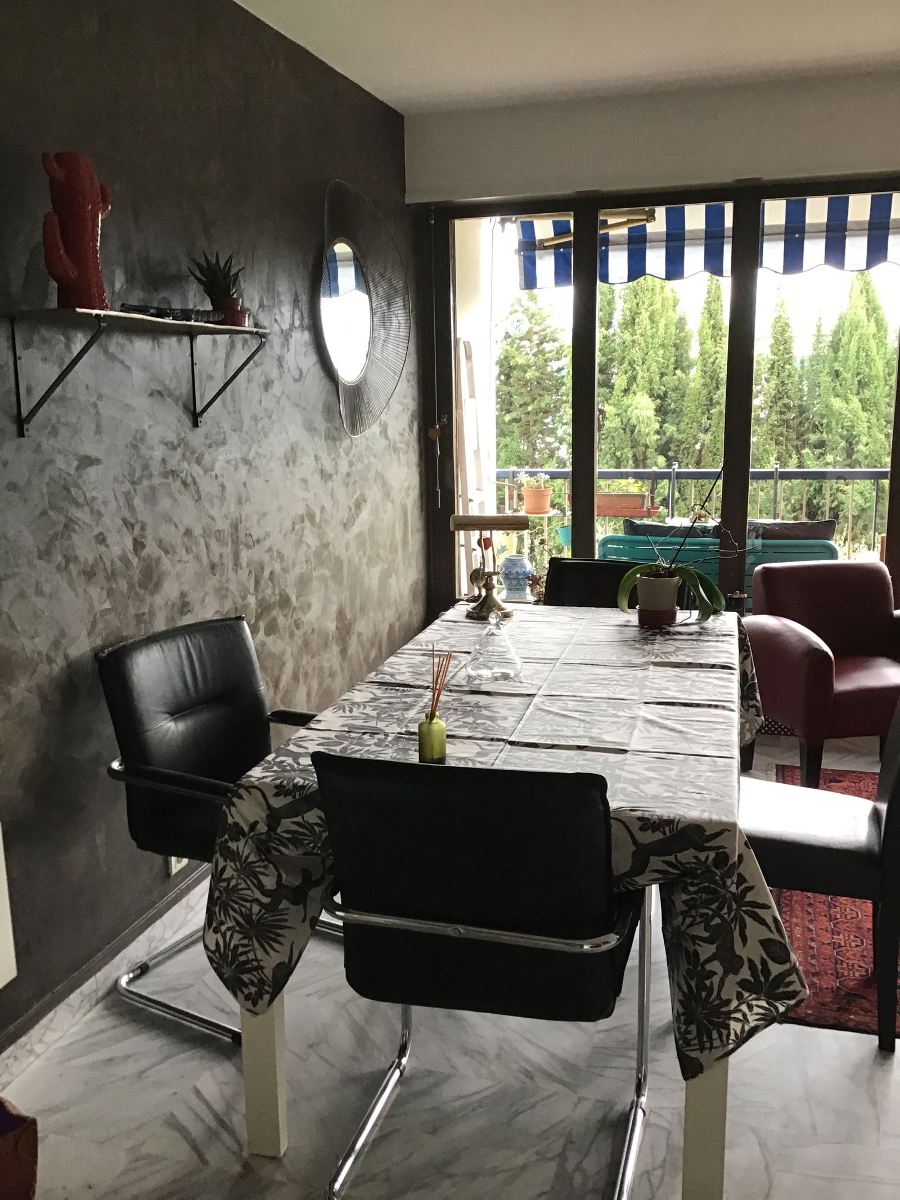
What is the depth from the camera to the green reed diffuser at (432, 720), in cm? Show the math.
Edges: (434, 647), (426, 763)
Real size across the line of sight ≈ 21.6 cm
Apparent size = √((434 − 426)² + (763 − 647)²) = 116 px
Focal length ≈ 1070 px
Distance = focal length × real size / apparent size = 1070 × 21.6 / 116 = 199.2 cm
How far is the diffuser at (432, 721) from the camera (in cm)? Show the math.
Edges: (434, 648), (427, 762)
Real size across the line of sight ≈ 21.4 cm
Apparent size = √((434 − 427)² + (762 − 648)²) = 114 px
Distance = focal length × real size / apparent size = 1070 × 21.4 / 114 = 200.9 cm
